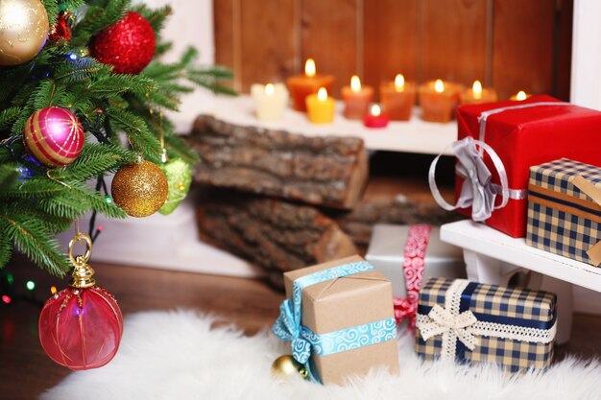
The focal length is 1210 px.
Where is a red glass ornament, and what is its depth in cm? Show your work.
Location: (81, 319)
Edge pixels: (80, 369), (83, 234)
Size in pixels = √((83 − 80)² + (369 − 234)²) = 135 px
Actual size ≈ 14.4 cm
Distance from the camera = focal length × actual size / size in pixels = 1210 × 14.4 / 135 = 129.1 cm
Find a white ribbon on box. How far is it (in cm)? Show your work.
Location: (480, 172)
Edge pixels: (461, 207), (517, 105)
Size in pixels = √((517 − 461)² + (207 − 105)²) = 116 px
Actual size ≈ 14.1 cm
Distance from the camera = focal length × actual size / size in pixels = 1210 × 14.1 / 116 = 147.1 cm
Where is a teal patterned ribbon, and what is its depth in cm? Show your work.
Location: (328, 339)
Edge pixels: (274, 324), (394, 318)
Size in pixels = √((394 − 274)² + (324 − 318)²) = 120 px
Actual size ≈ 14.0 cm
Distance from the camera = focal length × actual size / size in pixels = 1210 × 14.0 / 120 = 141.2 cm
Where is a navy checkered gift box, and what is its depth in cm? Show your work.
Location: (486, 324)
Edge pixels: (418, 316), (554, 332)
Size in pixels = √((554 − 418)² + (332 − 316)²) = 137 px
Actual size ≈ 16.2 cm
Distance from the camera = focal length × actual size / size in pixels = 1210 × 16.2 / 137 = 143.1 cm
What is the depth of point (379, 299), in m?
1.403
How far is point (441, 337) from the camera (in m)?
1.448
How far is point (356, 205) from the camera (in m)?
1.733
